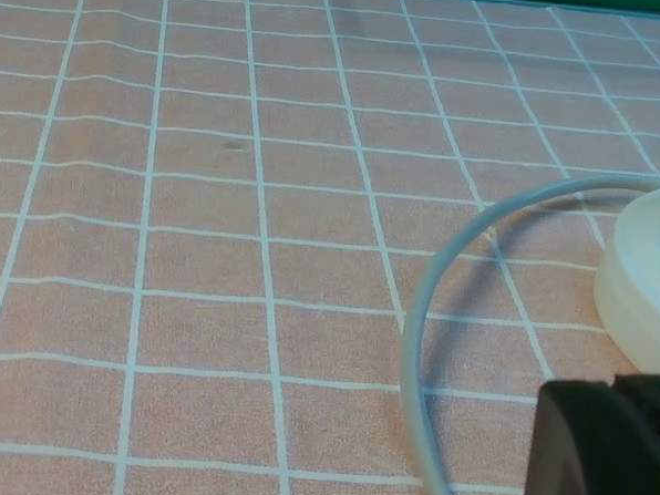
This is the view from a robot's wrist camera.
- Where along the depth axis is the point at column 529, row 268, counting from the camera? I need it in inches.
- approximately 16.3in
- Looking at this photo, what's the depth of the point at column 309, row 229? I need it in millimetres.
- approximately 408mm
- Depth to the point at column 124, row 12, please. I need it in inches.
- approximately 21.6in
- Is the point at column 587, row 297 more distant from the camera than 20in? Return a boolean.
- false
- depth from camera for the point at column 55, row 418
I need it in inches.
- approximately 11.9in
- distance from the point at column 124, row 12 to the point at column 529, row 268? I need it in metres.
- approximately 0.275m
